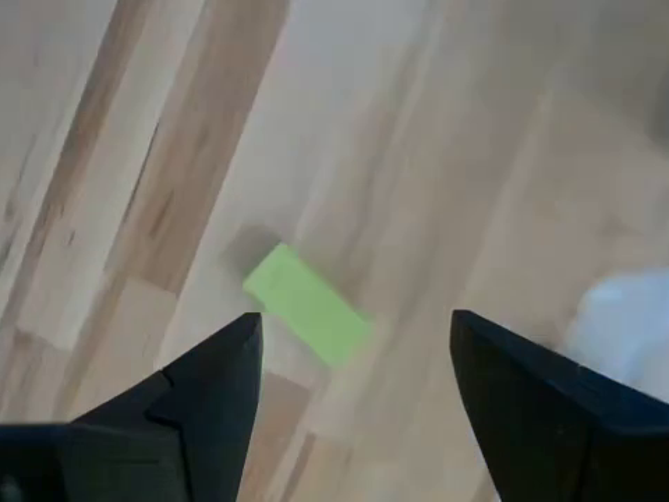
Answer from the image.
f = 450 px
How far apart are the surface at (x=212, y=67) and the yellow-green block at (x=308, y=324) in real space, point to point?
I'd say 5.6 inches.
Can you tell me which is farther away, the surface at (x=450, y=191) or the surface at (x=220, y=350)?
That's the surface at (x=450, y=191).
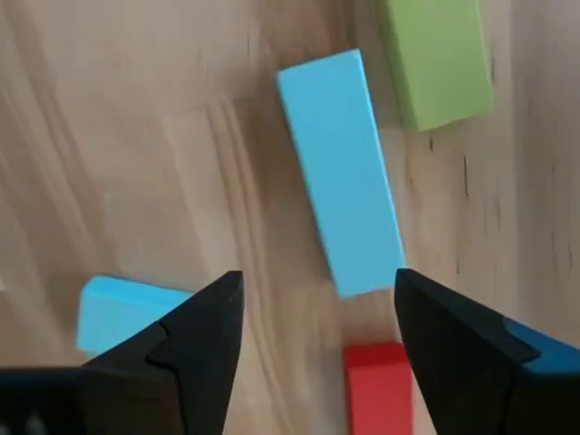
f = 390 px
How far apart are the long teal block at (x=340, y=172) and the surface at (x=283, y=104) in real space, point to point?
I'd say 1.2 inches.
